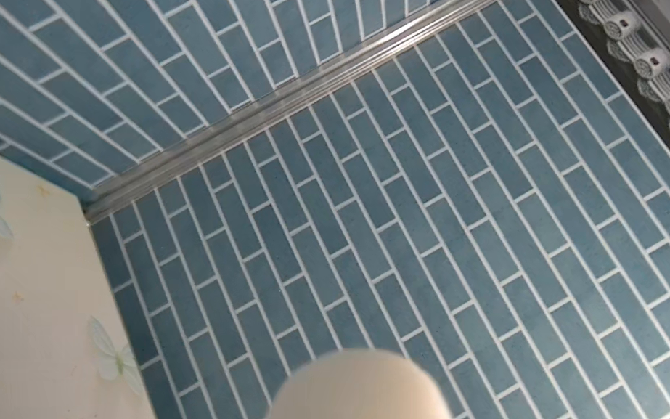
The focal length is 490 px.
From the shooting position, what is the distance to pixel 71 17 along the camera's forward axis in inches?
21.67

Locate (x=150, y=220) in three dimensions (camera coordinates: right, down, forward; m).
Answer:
(-0.284, 0.019, 0.801)

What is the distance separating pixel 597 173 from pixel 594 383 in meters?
0.28

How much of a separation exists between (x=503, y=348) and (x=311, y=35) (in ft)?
1.66

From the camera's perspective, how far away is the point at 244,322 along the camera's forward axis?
0.73 meters

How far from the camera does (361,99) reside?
2.623 feet

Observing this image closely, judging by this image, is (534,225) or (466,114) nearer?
(534,225)

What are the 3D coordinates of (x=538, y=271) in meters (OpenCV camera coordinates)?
(0.297, 0.086, 0.678)

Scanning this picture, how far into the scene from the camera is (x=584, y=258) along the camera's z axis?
67.2cm

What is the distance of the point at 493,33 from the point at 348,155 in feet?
1.01

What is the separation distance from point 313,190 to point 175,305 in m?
0.26

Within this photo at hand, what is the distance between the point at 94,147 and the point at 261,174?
231 millimetres

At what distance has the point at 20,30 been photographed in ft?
1.77

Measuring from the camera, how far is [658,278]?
648mm

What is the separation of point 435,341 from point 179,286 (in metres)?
0.39

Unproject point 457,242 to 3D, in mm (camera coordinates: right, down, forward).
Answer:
(185, 49, 710)

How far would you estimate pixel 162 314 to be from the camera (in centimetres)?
75.8

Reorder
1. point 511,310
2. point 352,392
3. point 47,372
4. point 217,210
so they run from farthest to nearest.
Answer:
point 217,210
point 511,310
point 47,372
point 352,392

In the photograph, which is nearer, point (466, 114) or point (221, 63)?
point (221, 63)

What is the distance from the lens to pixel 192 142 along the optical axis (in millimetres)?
803

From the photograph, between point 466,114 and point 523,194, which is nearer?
point 523,194

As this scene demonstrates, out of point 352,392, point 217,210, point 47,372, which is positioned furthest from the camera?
point 217,210

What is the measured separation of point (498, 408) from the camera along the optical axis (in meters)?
0.64
